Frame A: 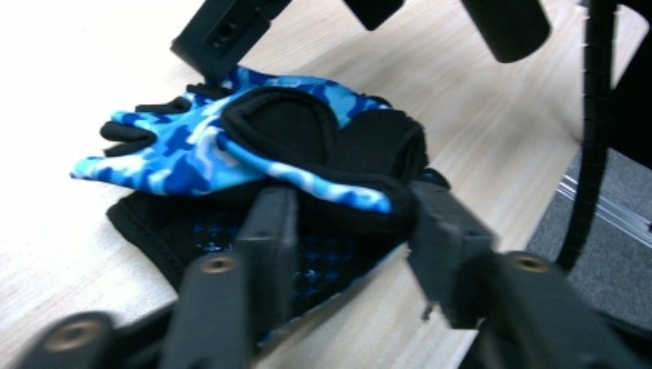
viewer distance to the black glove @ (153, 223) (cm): 11
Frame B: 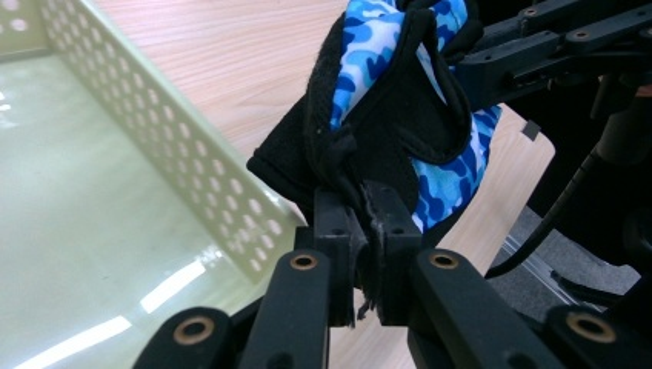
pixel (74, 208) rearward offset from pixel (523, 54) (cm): 7
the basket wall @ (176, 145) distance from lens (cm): 20
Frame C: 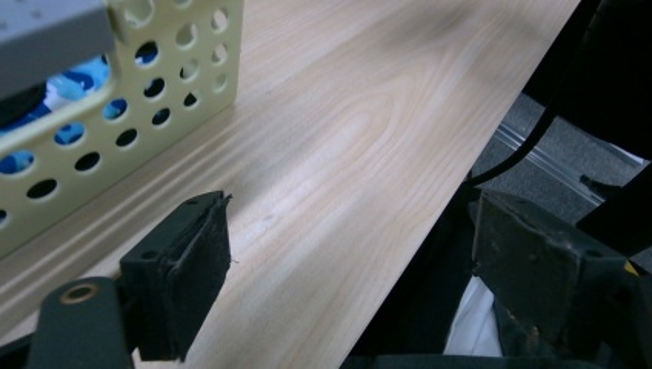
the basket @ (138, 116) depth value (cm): 12
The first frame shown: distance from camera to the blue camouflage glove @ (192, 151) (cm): 10
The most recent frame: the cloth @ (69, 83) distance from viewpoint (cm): 13
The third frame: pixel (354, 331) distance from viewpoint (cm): 13
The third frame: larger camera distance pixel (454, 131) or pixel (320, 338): pixel (454, 131)
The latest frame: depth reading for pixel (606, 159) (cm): 138
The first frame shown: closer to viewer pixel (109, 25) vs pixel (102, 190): pixel (102, 190)
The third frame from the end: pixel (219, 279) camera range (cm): 6
